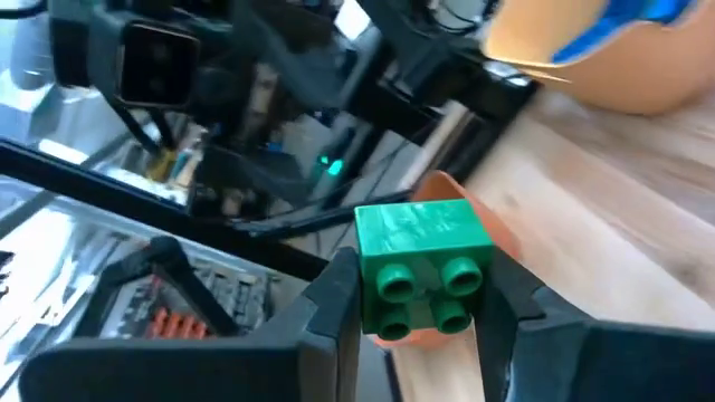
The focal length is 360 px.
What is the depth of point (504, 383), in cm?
6.5
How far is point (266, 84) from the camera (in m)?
0.219
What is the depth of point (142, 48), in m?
0.188
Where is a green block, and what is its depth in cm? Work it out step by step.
Pixel: (425, 268)
Edges: (361, 273), (489, 264)
Apparent size = sqrt((489 - 361)**2 + (273 - 264)**2) = 128 px
True size ~ 3.1 cm
Distance from the camera = focal length * true size / apparent size = 360 * 3.1 / 128 = 8.7 cm
